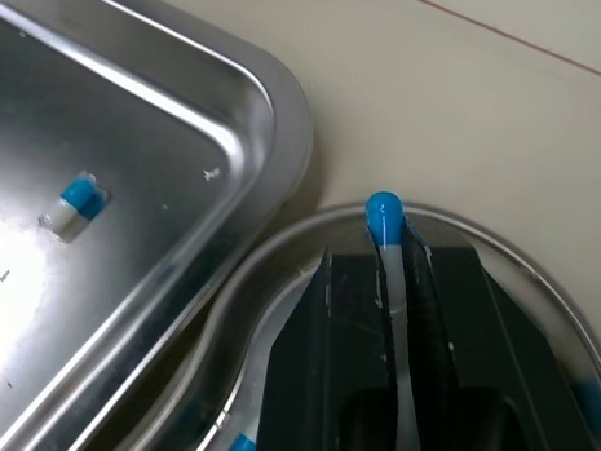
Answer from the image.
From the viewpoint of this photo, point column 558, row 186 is 161 millimetres away.
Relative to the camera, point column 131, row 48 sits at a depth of 200 millimetres.
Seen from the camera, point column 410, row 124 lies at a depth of 179 millimetres.
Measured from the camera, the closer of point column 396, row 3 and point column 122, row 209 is point column 122, row 209.
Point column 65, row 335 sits 159 millimetres from the camera.
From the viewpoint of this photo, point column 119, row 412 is 125 millimetres away.
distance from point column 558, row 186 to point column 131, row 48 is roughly 167 millimetres
